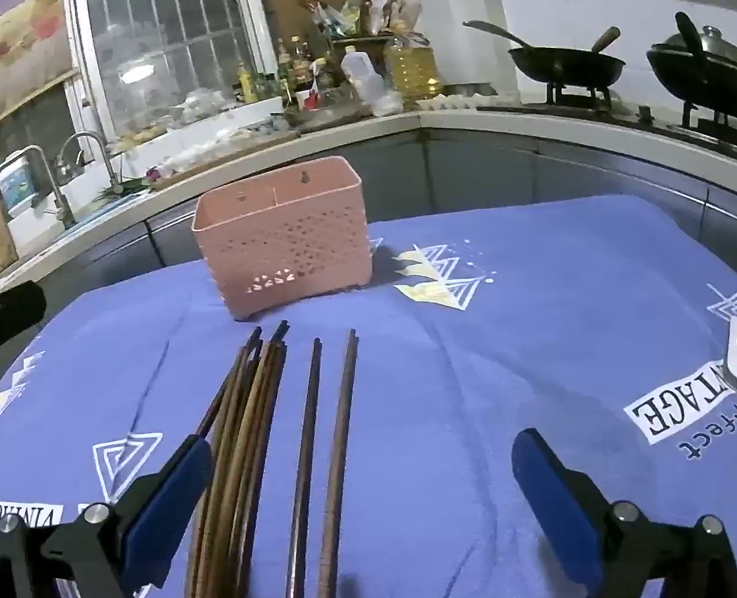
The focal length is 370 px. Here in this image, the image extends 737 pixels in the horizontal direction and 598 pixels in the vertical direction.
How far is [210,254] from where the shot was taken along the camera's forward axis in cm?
31.6

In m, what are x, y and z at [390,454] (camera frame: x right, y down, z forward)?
(0.013, 0.093, 0.204)

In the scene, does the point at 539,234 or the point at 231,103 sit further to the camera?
the point at 231,103

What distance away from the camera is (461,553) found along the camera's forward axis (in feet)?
0.48

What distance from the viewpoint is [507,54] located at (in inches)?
41.26

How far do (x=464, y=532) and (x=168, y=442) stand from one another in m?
0.22

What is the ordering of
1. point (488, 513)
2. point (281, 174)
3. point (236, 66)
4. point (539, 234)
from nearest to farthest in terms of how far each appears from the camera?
point (488, 513) < point (281, 174) < point (539, 234) < point (236, 66)

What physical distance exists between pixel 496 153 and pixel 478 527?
2.602ft

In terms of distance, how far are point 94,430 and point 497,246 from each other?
0.47 m

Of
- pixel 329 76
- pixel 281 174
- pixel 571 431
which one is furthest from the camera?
pixel 329 76

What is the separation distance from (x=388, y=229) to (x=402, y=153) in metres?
0.55

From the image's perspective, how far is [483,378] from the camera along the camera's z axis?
9.50 inches

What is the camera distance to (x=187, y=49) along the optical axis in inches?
44.12

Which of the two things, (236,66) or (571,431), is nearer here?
(571,431)

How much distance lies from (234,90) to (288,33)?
1.062ft

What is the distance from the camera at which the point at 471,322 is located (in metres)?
0.29

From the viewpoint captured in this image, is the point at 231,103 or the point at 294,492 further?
the point at 231,103

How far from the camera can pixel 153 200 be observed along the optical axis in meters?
0.69

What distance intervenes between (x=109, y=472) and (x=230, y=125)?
1247mm

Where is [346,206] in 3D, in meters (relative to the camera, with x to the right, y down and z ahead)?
(-0.020, -0.086, 0.329)

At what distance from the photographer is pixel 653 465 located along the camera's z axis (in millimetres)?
152

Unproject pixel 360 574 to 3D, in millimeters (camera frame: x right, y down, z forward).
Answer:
(-3, 138, 145)

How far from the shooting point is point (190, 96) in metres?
1.06
